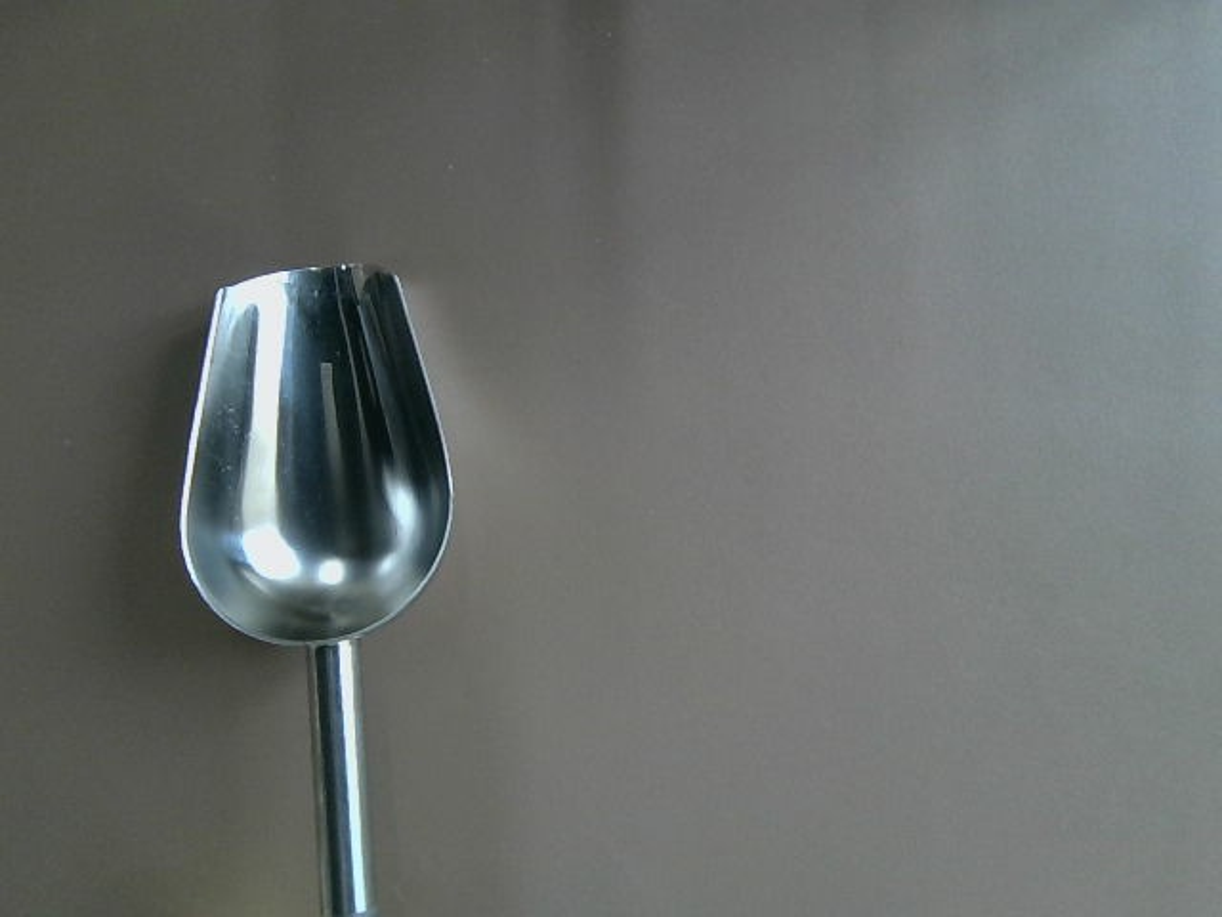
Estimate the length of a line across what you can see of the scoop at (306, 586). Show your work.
True size ≈ 7.8 cm
Edge pixels: (189, 573), (413, 599)
Size in pixels = sqrt((413 - 189)^2 + (599 - 573)^2) = 226 px
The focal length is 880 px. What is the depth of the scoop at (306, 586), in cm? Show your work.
Distance from the camera = focal length * true size / size in pixels = 880 * 7.8 / 226 = 30.4 cm
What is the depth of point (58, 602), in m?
0.356
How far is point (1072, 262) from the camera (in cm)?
35.7
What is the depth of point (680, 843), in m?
0.356
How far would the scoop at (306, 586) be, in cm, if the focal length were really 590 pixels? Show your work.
Distance from the camera = focal length * true size / size in pixels = 590 * 7.8 / 226 = 20.4 cm
